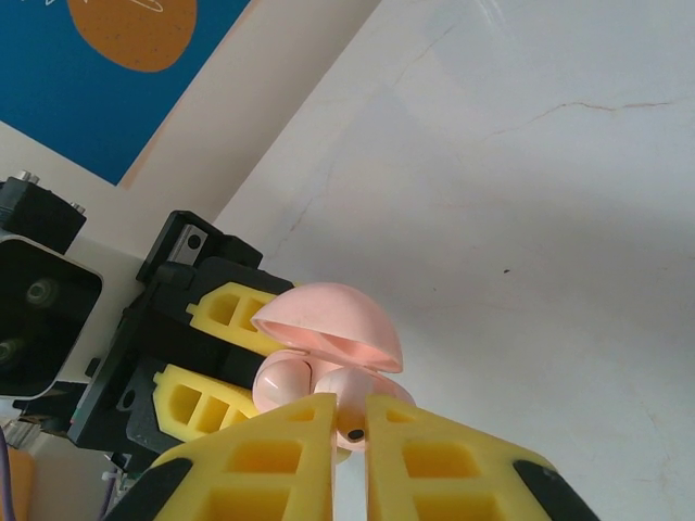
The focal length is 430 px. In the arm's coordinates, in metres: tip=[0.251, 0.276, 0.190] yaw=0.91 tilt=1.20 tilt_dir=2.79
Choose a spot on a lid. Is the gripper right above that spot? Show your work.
Lid: pixel (326, 323)
Going straight down, the gripper lands at: (579, 498)
Gap right in the picture ≈ -0.004 m
Gap up in the picture ≈ 0.021 m
Picture right, in the arm's axes = (cos(yaw), sin(yaw)) = (cos(0.91), sin(0.91)) = (0.614, 0.790)
Picture up, in the arm's axes = (-sin(yaw), cos(yaw)) = (-0.790, 0.614)
Move = gap right * picture right + gap up * picture up = -0.004 * (0.614, 0.790) + 0.021 * (-0.790, 0.614) = (-0.019, 0.010) m
Target = tip + move = (0.251, 0.276) + (-0.019, 0.010) = (0.232, 0.286) m
Length of the move = sqrt((-0.019)^2 + 0.010^2) = 0.021 m
Lined up (within 0.02 m)? 0.021 >= 0.02, so no
